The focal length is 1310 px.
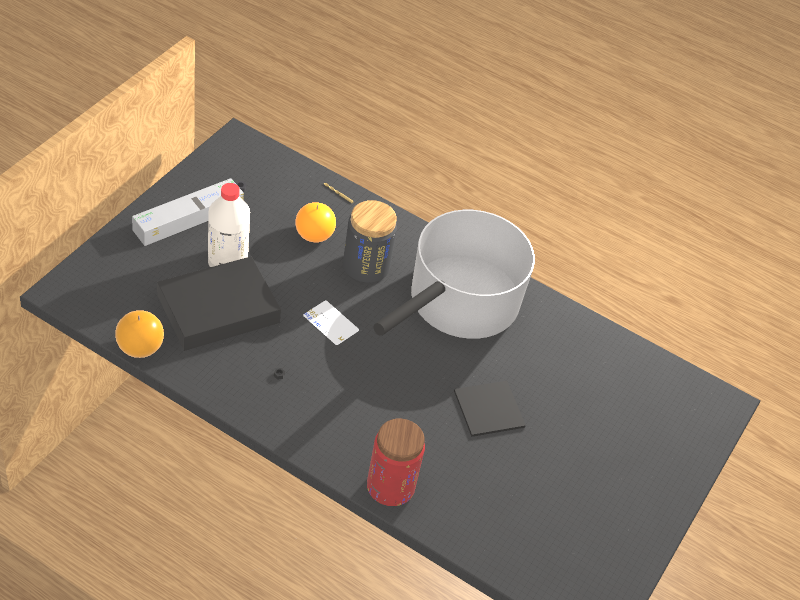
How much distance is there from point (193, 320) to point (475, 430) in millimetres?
494

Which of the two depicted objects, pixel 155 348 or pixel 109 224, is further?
pixel 109 224

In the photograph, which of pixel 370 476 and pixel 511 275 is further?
pixel 511 275

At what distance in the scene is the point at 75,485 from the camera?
2.738 m

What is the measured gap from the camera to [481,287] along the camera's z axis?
7.592 feet

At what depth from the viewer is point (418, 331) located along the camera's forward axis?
2.234 meters

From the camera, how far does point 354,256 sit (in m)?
2.249

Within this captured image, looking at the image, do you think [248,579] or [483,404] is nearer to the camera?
[483,404]

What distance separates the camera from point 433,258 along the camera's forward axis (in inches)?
92.02

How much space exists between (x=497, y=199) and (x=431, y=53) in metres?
0.614

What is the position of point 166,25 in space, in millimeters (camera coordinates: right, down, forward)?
(-674, -793, 3774)

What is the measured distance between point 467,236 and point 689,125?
1.657 m

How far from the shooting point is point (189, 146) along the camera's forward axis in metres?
2.659

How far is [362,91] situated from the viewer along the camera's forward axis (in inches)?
145.21

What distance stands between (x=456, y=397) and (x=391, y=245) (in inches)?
11.46

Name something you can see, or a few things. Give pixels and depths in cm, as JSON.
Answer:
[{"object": "jar", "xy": [370, 241], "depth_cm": 220.8}, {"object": "box", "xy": [177, 214], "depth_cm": 229.4}]

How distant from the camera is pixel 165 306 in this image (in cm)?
218.0

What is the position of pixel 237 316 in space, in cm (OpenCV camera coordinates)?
(-26.8, 2.7, 215.9)
